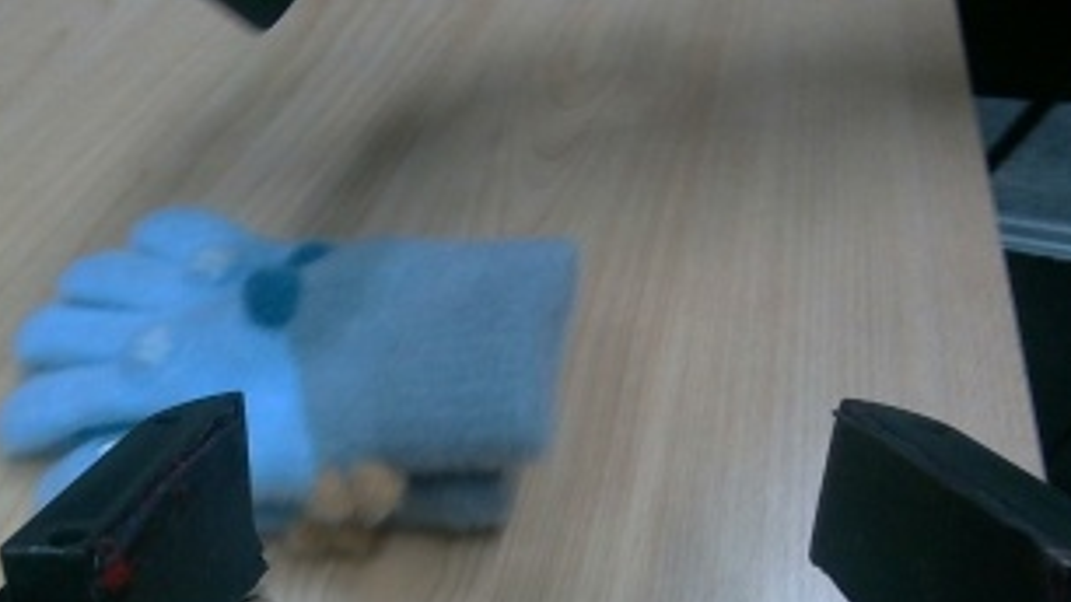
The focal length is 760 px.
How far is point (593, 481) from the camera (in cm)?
16.5
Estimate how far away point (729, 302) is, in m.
0.20
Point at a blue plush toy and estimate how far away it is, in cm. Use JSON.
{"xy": [386, 341], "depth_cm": 15.3}
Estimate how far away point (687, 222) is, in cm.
21.7
